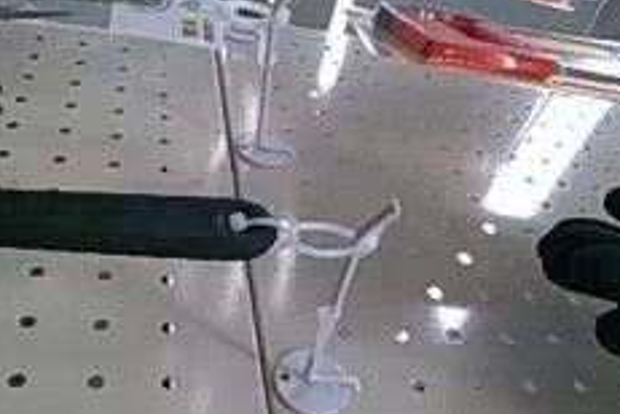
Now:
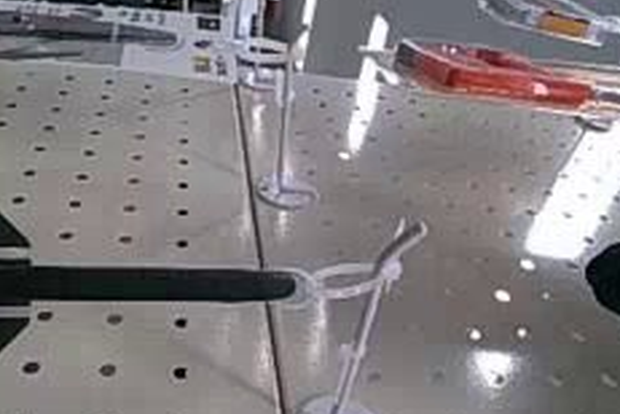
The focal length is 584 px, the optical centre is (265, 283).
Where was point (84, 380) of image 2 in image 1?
[79, 334]
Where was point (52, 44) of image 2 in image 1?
[39, 2]
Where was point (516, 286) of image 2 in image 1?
[477, 248]
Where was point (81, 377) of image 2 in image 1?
[76, 331]
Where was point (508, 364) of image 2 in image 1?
[466, 322]
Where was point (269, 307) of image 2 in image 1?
[247, 264]
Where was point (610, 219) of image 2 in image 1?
[568, 185]
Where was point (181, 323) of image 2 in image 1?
[166, 280]
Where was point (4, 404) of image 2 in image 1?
[4, 356]
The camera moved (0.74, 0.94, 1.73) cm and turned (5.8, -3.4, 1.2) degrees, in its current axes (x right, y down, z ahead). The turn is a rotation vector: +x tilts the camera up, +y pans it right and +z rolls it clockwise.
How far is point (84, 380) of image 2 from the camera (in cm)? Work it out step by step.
Same point in image 1: (79, 334)
Lens distortion: small
Without the rotation = (79, 334) rotated by (-5.8, 3.4, -1.2) degrees = (116, 396)
Shift in x = 116 - 84 = 32 px
Pixels from centre = 116 - 265 = -149 px
Depth = (focal length * move right - pixels from centre * move ahead) / shift = (584 * 0.74 - (-149) * 1.73) / 32 = (432.16 - (-257.77)) / 32 = 689.93 / 32 = 21.6 cm
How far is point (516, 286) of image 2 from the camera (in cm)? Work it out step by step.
Same point in image 1: (477, 248)
Lens distortion: small
Without the rotation = (477, 248) rotated by (-5.8, 3.4, -1.2) degrees = (517, 302)
Shift in y = 302 - 286 = 16 px
Pixels from centre = 302 - 283 = 19 px
Depth = (focal length * move down - pixels from centre * move ahead) / shift = (584 * 0.94 - 19 * 1.73) / 16 = (548.96 - 32.87) / 16 = 516.09 / 16 = 32.3 cm
